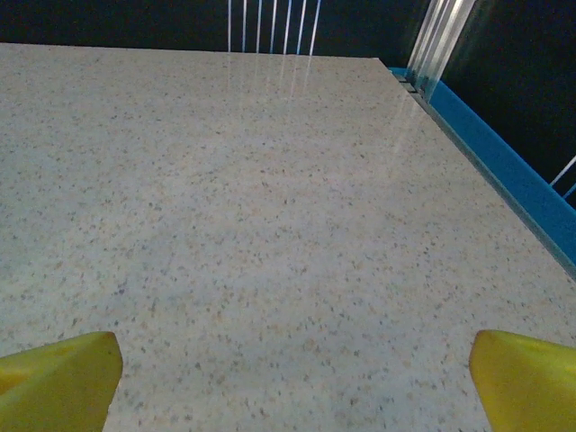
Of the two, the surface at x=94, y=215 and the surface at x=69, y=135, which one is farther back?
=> surface at x=69, y=135
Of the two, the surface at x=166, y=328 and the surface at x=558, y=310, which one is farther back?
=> surface at x=558, y=310
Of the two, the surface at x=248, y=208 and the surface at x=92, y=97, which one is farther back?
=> surface at x=92, y=97
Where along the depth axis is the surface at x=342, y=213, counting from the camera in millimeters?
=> 273
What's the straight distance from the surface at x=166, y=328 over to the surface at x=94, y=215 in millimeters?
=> 103
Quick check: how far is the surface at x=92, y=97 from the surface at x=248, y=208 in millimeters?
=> 210
